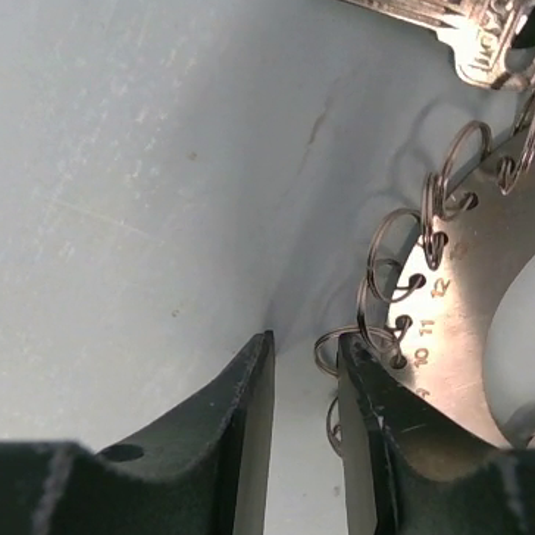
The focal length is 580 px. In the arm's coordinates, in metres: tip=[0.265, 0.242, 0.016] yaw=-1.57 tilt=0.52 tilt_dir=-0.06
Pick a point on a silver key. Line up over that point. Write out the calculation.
Silver key: at (476, 16)
Spot straight below the gripper: (304, 341)
Offset right in the picture: about 0.036 m
Offset up in the picture: about 0.078 m
Picture right, in the arm's axes = (cos(yaw), sin(yaw)) = (cos(-1.57), sin(-1.57)) = (0.001, -1.000)
Picture up, in the arm's axes = (-sin(yaw), cos(yaw)) = (1.000, 0.001)
Move = offset right * picture right + offset up * picture up = 0.036 * (0.001, -1.000) + 0.078 * (1.000, 0.001) = (0.078, -0.036) m
New position = tip + move = (0.265, 0.242) + (0.078, -0.036) = (0.343, 0.206) m
Distance to move = sqrt(0.078^2 + (-0.036)^2) = 0.086 m
Lined up to begin with (within 0.02 m)? 0.086 >= 0.02, so no
